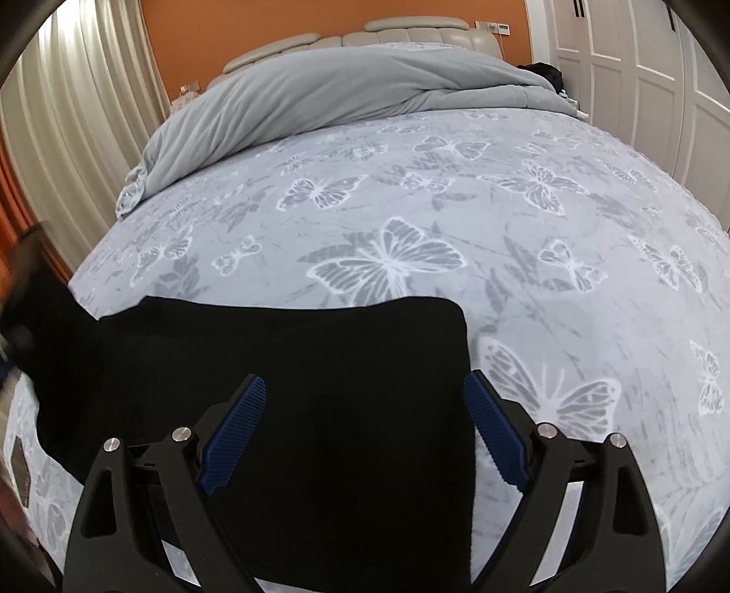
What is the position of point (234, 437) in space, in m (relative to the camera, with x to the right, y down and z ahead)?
(-0.042, 0.046, 0.077)

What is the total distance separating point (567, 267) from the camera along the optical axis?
0.653 ft

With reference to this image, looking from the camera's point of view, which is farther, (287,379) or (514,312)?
(514,312)

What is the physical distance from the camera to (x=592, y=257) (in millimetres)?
200

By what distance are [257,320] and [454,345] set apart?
140 millimetres

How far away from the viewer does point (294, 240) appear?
0.30 m

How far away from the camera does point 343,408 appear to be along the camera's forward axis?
142 millimetres

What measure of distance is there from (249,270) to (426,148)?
36.6 centimetres

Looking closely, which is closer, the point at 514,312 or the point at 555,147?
the point at 514,312

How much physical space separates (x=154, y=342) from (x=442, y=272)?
0.25 meters

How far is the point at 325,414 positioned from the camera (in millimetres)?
142

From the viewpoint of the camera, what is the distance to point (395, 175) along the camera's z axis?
1.217 ft

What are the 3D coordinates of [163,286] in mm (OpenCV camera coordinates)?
(-263, -14, 304)

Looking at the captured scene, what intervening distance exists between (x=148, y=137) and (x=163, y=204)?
1.47 meters

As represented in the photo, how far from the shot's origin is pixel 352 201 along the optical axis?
335 millimetres

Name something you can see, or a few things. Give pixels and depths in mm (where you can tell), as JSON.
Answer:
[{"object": "grey duvet", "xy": [319, 95], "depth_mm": 609}, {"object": "butterfly-print bedspread", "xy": [524, 237], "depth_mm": 236}, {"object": "black pants", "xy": [283, 365], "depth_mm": 166}, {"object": "padded headboard", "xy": [410, 30]}]

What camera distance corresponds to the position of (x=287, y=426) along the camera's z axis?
141 mm

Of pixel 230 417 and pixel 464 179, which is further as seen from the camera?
pixel 464 179
